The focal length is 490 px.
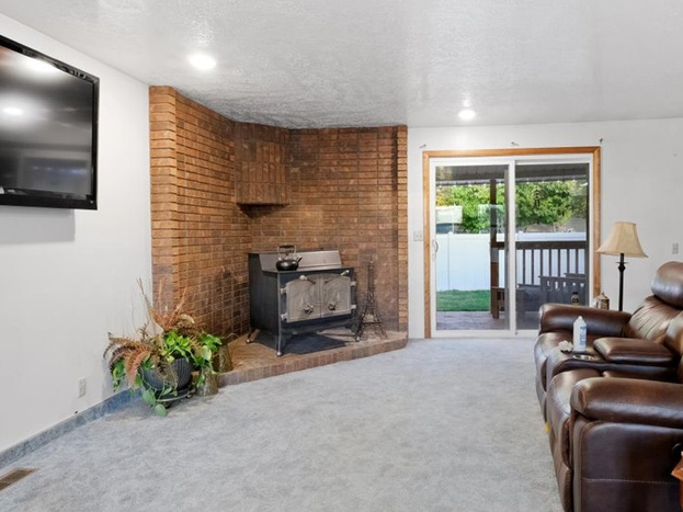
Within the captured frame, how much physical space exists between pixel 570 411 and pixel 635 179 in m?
3.81

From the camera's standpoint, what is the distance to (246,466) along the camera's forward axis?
2654mm

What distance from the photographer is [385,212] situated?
5.39 metres

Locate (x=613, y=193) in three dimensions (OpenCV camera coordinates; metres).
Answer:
(2.86, -0.66, 4.76)

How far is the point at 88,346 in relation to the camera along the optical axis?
3.45 meters

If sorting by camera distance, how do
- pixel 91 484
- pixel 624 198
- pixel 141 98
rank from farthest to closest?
pixel 624 198 → pixel 141 98 → pixel 91 484

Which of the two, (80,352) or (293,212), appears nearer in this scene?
(80,352)

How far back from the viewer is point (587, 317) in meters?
3.27

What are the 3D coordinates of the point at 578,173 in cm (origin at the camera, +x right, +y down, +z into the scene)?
(257, -89, 495)

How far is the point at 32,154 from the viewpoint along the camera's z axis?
2796 millimetres

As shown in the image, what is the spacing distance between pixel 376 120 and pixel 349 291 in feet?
5.82

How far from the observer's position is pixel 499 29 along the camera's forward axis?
258cm

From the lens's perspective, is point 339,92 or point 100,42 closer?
point 100,42

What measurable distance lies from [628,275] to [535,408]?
2.40 metres

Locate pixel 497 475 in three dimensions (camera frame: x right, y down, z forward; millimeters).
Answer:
(772, 1070, 2358)

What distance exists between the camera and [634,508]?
1.63 metres

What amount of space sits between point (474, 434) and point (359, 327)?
2.48m

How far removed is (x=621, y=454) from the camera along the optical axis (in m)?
1.61

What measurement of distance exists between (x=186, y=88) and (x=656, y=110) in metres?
4.20

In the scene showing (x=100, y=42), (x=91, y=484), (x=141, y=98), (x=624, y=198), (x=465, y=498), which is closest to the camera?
(x=465, y=498)

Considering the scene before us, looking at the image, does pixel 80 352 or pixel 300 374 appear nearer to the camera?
pixel 80 352

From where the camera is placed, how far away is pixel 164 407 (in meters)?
3.54

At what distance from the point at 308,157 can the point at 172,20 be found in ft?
9.57
